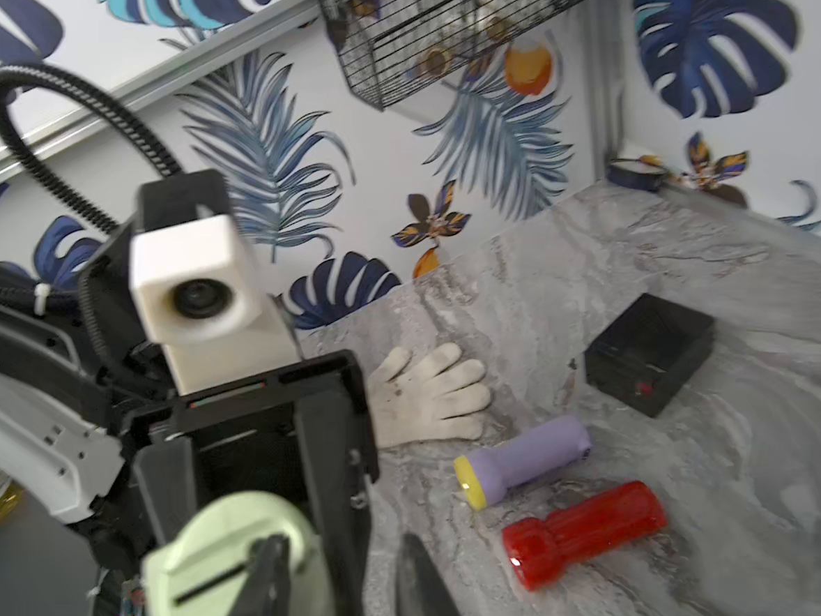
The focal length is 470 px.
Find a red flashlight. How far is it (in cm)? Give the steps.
Location: (620, 515)
Edge pixels: (511, 563), (655, 497)
Size in the image = √((655 − 511)² + (563 − 497)²) = 158 px
Physical size ≈ 12.3 cm
Distance = focal length × physical size ÷ size in the image = 470 × 12.3 ÷ 158 = 36.6 cm
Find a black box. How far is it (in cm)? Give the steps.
Location: (653, 347)
Edge pixels: (610, 395), (685, 308)
Size in the image = √((685 − 610)² + (395 − 308)²) = 115 px
Physical size ≈ 10.9 cm
Distance = focal length × physical size ÷ size in the image = 470 × 10.9 ÷ 115 = 44.5 cm
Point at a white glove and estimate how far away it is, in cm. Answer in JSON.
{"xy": [420, 404], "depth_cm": 55.2}
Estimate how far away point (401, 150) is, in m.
0.71
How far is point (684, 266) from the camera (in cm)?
56.4
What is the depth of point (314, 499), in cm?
15.4
